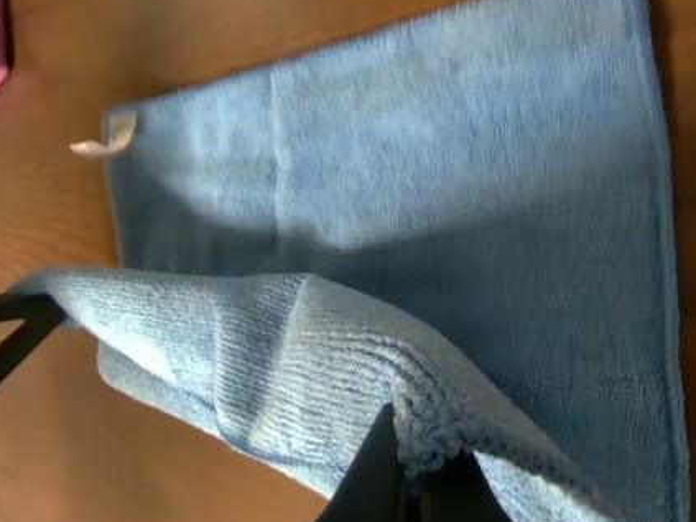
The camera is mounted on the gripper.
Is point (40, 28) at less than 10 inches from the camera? no
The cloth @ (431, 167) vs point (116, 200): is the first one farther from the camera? no
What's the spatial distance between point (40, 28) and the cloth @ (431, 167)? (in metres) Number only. 0.38
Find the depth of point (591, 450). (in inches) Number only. 5
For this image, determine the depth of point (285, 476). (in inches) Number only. 9
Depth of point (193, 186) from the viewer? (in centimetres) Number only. 27
